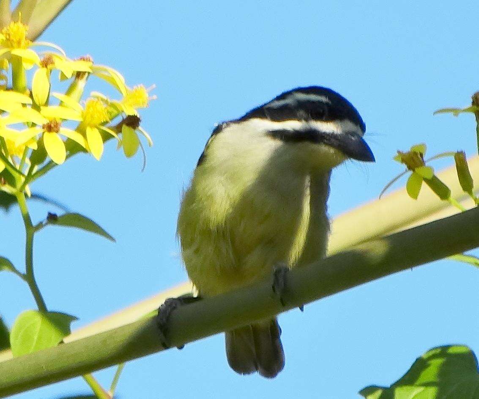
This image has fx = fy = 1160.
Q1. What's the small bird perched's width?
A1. ~42 millimetres.

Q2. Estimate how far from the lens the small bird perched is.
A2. ~331 millimetres.

